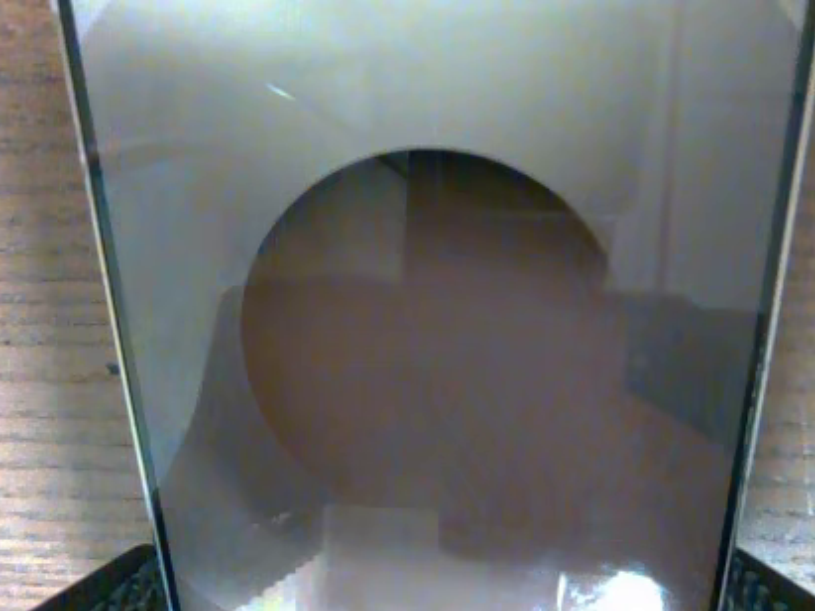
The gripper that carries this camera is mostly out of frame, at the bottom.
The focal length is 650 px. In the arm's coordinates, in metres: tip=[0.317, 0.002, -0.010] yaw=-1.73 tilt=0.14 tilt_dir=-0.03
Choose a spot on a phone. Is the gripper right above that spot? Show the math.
Phone: pixel (445, 199)
Spot straight below the gripper: (437, 585)
Gap right in the picture ~ 0.001 m
Gap up in the picture ~ 0.056 m
Picture right, in the arm's axes = (cos(yaw), sin(yaw)) = (cos(-1.73), sin(-1.73)) = (-0.159, -0.987)
Picture up, in the arm's axes = (-sin(yaw), cos(yaw)) = (0.987, -0.159)
Move = gap right * picture right + gap up * picture up = 0.001 * (-0.159, -0.987) + 0.056 * (0.987, -0.159) = (0.055, -0.010) m
Goal = tip + move = (0.317, 0.002) + (0.055, -0.010) = (0.372, -0.008) m
Distance to move = sqrt(0.055**2 + (-0.010)**2) = 0.056 m
Lined up (within 0.02 m)? 0.056 >= 0.02, so no
